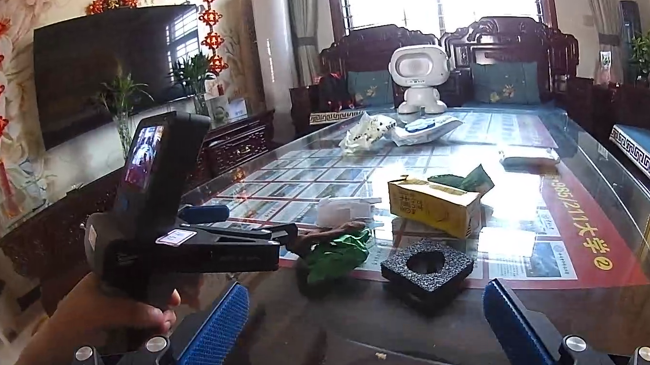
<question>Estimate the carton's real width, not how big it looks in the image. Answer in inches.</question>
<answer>2.0 inches</answer>
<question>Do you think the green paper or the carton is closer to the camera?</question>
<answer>the green paper</answer>
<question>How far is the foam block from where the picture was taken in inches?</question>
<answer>11.1 inches</answer>
